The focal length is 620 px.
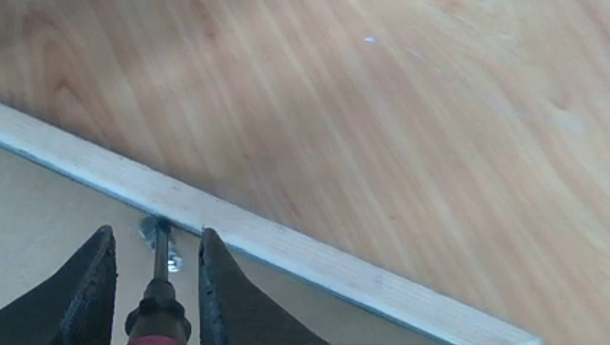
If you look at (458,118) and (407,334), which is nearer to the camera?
(407,334)

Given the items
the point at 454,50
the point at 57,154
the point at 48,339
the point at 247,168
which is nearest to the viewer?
the point at 48,339

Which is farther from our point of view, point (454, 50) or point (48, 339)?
point (454, 50)

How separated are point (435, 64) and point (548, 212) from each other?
7.2 centimetres

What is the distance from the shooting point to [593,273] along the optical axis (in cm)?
25.4

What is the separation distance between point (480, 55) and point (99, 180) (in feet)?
0.533

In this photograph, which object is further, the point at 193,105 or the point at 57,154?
the point at 193,105

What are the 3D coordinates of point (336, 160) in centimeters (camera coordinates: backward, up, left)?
(-25.6, 0.5, -1.1)

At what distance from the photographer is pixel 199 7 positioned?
0.878 feet

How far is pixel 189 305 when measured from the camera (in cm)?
23.2

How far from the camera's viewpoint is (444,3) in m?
0.277

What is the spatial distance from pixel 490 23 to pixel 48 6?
0.190 metres

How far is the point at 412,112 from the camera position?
0.866ft

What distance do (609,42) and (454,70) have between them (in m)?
0.063

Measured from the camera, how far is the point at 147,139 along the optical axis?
0.251 metres

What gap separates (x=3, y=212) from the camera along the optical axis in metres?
0.232

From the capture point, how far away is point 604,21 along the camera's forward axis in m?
0.280

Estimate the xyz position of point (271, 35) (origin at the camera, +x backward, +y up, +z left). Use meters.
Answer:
(-0.267, 0.058, 0.015)

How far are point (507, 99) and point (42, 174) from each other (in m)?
0.190

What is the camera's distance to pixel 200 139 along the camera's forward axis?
0.253 metres

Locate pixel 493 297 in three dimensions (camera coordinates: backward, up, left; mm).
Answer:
(-249, -46, -68)

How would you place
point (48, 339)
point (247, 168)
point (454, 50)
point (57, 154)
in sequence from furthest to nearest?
point (454, 50), point (247, 168), point (57, 154), point (48, 339)

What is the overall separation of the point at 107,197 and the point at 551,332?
173mm
